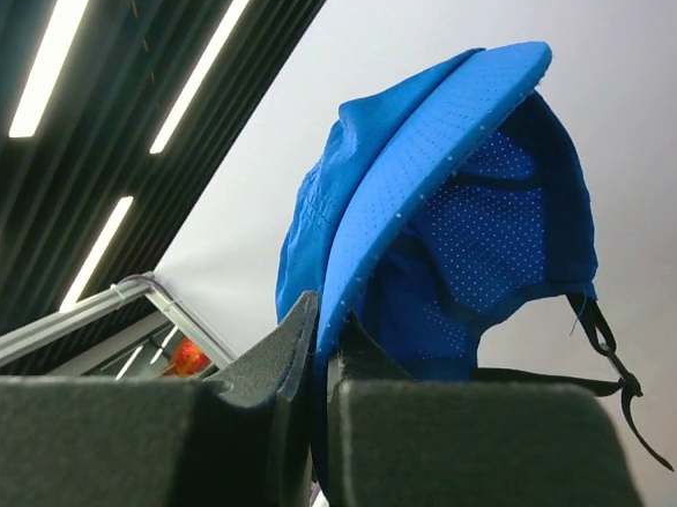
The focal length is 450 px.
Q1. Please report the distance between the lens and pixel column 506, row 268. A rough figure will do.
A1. 21 centimeters.

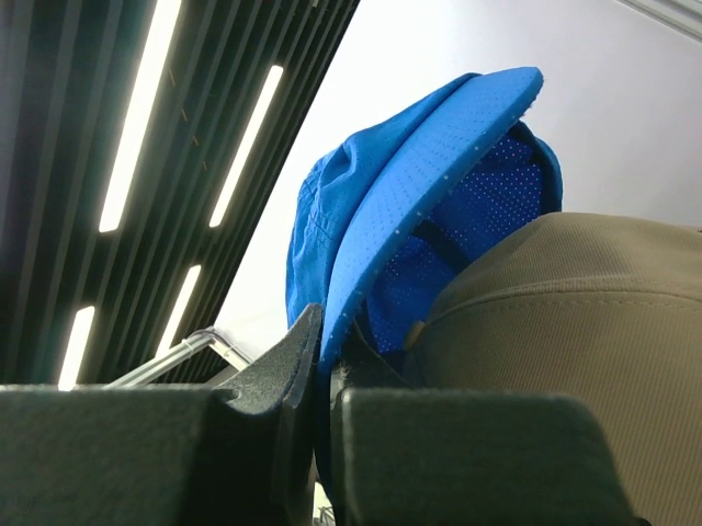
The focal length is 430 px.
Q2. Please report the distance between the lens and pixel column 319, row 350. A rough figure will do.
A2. 11 centimeters.

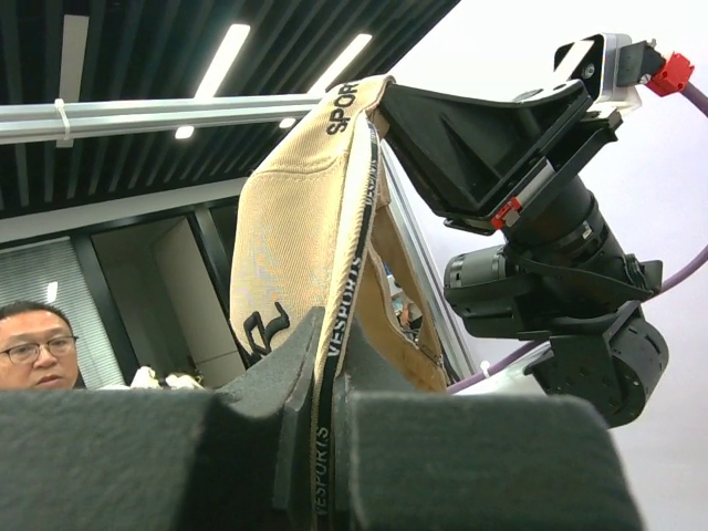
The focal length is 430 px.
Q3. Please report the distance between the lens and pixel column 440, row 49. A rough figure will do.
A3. 68 centimeters.

